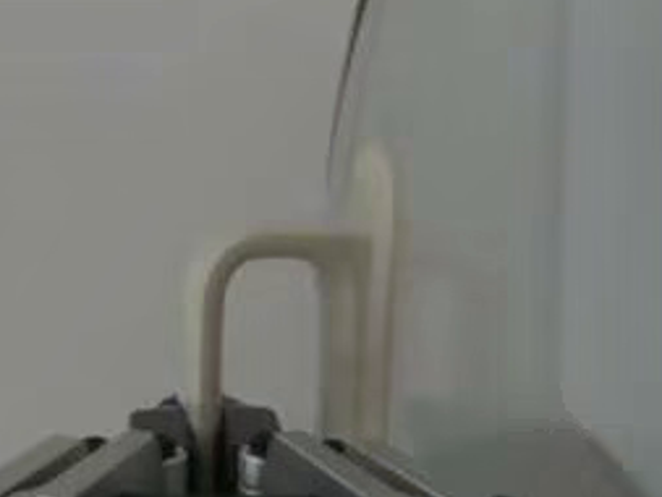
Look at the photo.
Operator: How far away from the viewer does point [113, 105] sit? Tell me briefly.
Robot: Measured from the camera, point [113, 105] is 20 inches away.
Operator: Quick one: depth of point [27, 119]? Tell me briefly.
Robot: The camera depth at point [27, 119] is 19 inches.
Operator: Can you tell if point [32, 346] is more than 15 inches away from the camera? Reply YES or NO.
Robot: YES
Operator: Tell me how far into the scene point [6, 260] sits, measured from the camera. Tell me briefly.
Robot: The range from the camera to point [6, 260] is 20 inches.
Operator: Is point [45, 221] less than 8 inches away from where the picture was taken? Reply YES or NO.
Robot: NO
